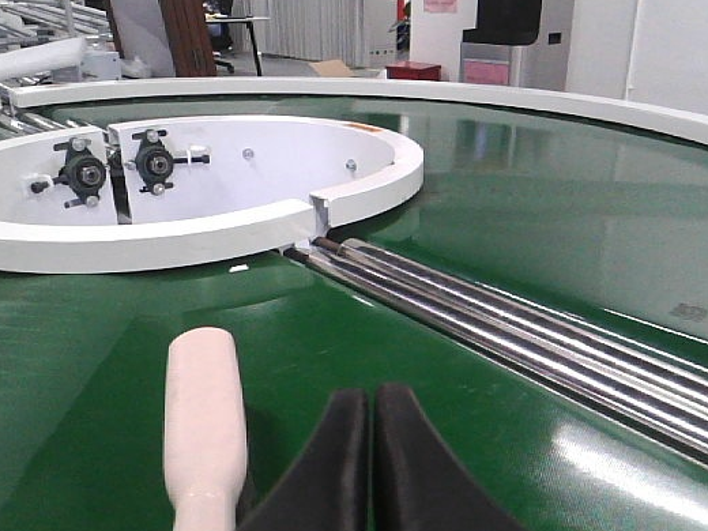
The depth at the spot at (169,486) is 31.0 cm.
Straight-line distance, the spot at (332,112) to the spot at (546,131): 48.9 cm.
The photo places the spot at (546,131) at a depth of 126.9 cm.
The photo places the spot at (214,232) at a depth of 65.0 cm.
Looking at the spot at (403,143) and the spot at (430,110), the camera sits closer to the spot at (403,143).
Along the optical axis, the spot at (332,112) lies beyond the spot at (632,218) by 73.2 cm.
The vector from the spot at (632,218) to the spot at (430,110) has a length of 76.0 cm.
